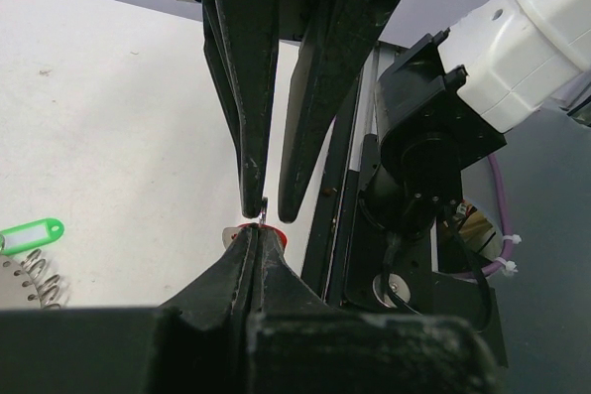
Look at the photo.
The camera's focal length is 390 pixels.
Question: Along the tool's pointing axis, how far past the tip is the green tag located at (30, 236)?
Answer: That'd be 74 mm.

Question: So is the green tag located at (30, 236) left of the fingers, or right of them?
Answer: Left, I think.

